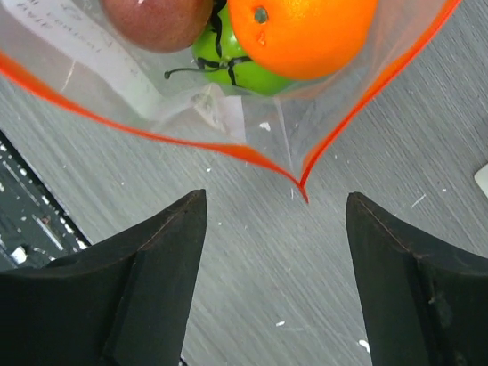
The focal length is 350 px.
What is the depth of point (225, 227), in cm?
31.5
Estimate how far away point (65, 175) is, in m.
0.307
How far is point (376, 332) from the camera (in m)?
0.103
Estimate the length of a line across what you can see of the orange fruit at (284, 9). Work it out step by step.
True size ≈ 7.1 cm
Edge pixels: (228, 9), (375, 9)
Size in the image = 375 - 228 = 147 px
